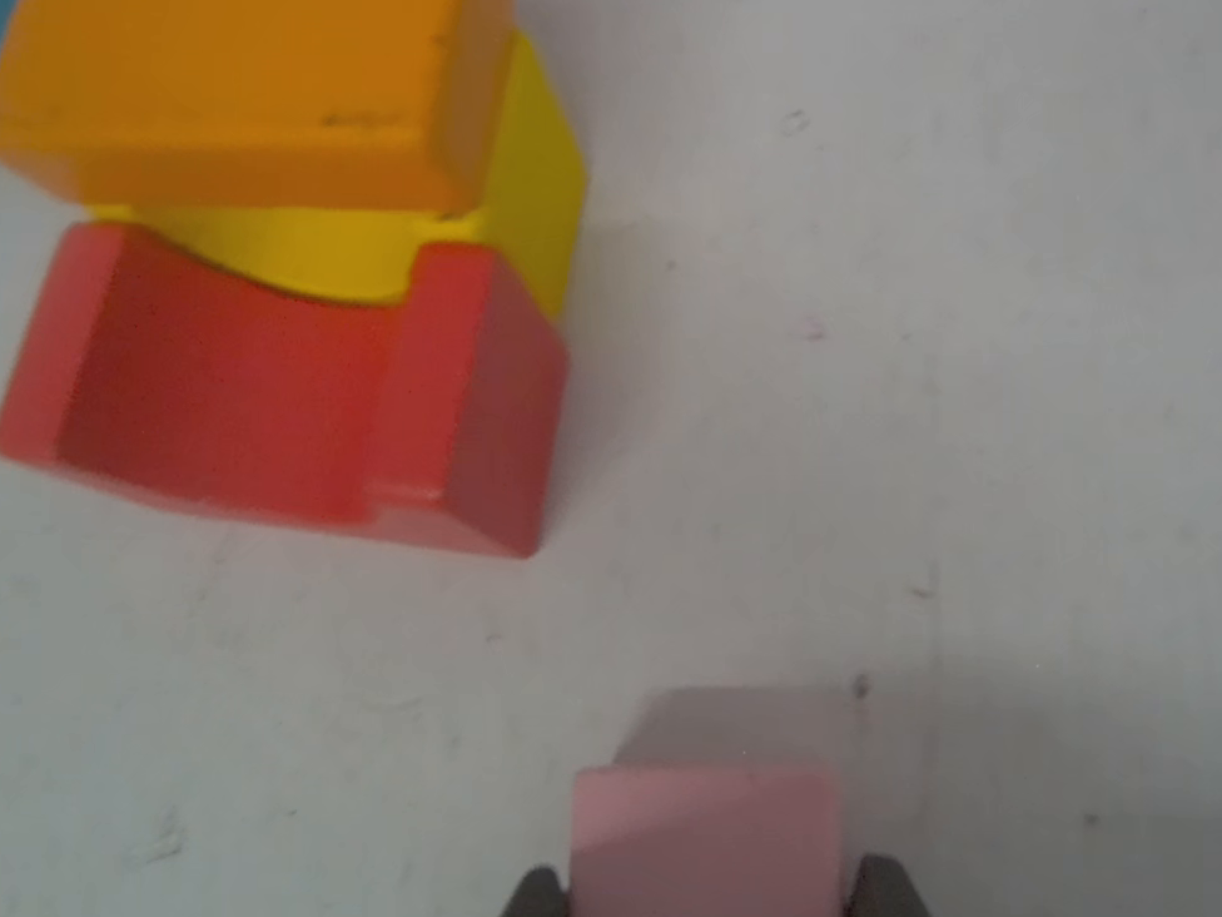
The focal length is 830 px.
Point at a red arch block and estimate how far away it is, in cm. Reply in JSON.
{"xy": [214, 395], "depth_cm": 11.0}
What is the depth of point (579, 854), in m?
0.085
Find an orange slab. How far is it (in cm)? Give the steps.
Position in the image: (272, 62)
Edge pixels: (1, 50), (507, 61)
Size in pixels = sqrt((507 - 1)^2 + (61 - 50)^2) = 506 px
Real size ≈ 6.1 cm
Depth = focal length * real size / size in pixels = 830 * 6.1 / 506 = 10.0 cm
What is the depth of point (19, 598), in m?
0.129
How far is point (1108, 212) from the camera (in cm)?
11.6
